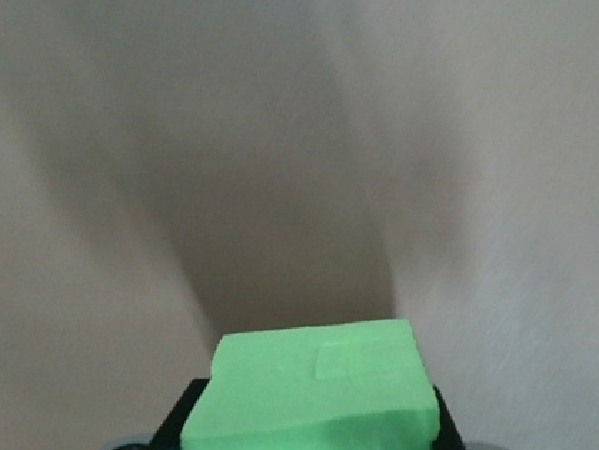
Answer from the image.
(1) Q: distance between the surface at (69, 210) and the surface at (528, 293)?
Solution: 0.163 m
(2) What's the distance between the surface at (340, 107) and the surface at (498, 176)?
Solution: 0.056 m
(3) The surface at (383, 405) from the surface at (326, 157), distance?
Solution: 0.088 m
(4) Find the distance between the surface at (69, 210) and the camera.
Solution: 0.202 m
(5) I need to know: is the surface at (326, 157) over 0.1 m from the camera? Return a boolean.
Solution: true
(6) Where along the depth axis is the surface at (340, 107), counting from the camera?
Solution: 0.180 m
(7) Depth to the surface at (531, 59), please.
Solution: 0.167 m
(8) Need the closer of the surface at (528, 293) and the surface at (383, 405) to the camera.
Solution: the surface at (383, 405)
